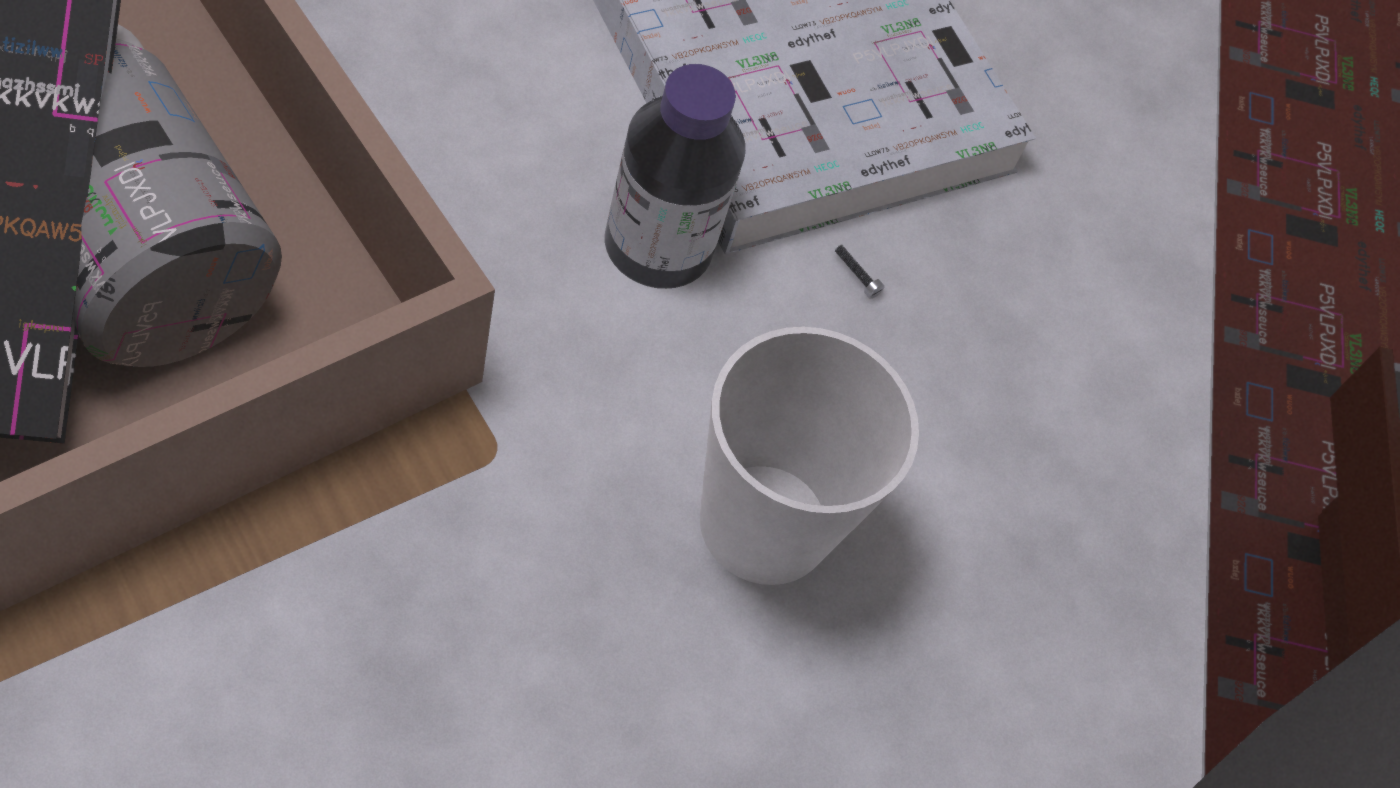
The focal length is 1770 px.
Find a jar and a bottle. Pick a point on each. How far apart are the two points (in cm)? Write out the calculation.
Jar: pixel (164, 226), depth ≈ 68.4 cm
Bottle: pixel (676, 180), depth ≈ 75.2 cm
Offset across the image ≈ 19.9 cm
Depth offset = 75.2 - 68.4 = 6.8 cm
Total distance = sqrt(offset across the image^2 + depth offset^2) = sqrt(19.9^2 + 6.8^2) = 21.0 cm
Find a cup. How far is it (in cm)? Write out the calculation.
Pixel: (801, 448)
Opposite edges: (702, 533), (879, 355)
Span in pixels = sqrt((879 - 702)^2 + (533 - 355)^2) = 251 px
Real span ≈ 10.8 cm
Distance from the camera = focal length * real span / span in pixels = 1770 * 10.8 / 251 = 76.2 cm
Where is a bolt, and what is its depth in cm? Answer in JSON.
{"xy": [860, 273], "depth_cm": 83.6}
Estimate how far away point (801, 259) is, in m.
0.84
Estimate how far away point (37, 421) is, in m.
0.68
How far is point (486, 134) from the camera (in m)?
0.85
